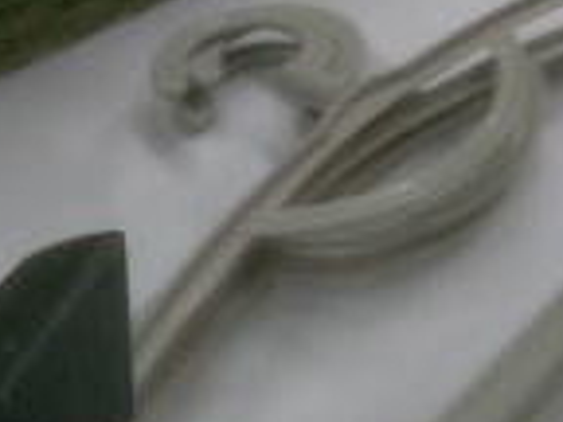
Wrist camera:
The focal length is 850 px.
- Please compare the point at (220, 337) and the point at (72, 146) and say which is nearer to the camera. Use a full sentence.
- Out of the point at (220, 337) and the point at (72, 146), closest to the camera is the point at (220, 337).
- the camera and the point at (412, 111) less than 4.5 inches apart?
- No.
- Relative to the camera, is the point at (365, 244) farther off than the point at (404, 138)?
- No.
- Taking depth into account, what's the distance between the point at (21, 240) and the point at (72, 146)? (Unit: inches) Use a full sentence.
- The real-world distance between the point at (21, 240) and the point at (72, 146) is approximately 1.8 inches.
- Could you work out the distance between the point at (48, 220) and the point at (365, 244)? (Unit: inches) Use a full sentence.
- Taking depth into account, the point at (48, 220) and the point at (365, 244) are 4.4 inches apart.
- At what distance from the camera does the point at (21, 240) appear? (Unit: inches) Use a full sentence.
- From where the picture was taken, the point at (21, 240) is about 11.3 inches away.
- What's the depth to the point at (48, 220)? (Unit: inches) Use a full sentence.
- The depth of the point at (48, 220) is 11.4 inches.
